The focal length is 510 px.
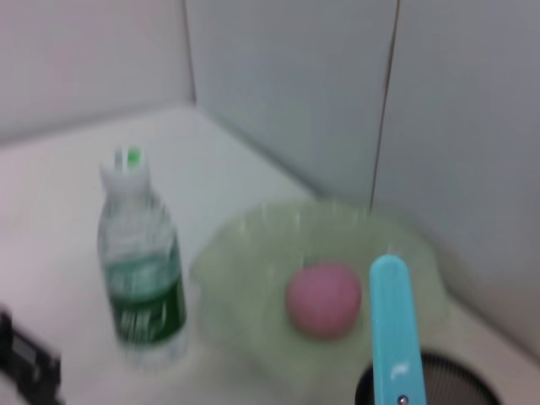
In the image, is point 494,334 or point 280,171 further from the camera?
point 280,171

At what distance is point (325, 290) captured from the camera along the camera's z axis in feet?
1.431

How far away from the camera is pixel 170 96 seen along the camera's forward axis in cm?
85.1

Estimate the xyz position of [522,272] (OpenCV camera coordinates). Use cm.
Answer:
(20.5, 5.7, 42.8)

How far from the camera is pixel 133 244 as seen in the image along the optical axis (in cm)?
37.4

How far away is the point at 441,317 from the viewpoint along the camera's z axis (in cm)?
45.2

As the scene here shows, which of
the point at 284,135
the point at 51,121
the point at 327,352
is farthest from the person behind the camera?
the point at 51,121

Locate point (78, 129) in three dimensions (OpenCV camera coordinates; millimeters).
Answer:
(-308, -116, 805)

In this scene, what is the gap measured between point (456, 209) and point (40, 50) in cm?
59.3

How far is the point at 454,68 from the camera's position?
42.4cm

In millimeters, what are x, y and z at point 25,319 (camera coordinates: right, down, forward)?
(-235, 109, 486)

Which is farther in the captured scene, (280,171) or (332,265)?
(280,171)

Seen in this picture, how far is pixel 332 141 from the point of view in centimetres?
58.1

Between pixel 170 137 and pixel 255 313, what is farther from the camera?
pixel 170 137

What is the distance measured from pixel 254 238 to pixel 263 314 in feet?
0.255

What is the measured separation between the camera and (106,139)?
0.798m

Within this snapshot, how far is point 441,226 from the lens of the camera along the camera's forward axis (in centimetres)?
48.8

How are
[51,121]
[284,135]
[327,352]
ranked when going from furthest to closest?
[51,121], [284,135], [327,352]

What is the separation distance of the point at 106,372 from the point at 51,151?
1.442 feet

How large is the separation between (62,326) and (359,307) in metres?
0.273

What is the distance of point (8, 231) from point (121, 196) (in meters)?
0.321

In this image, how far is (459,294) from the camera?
49.6 cm

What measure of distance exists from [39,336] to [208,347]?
15.5 centimetres
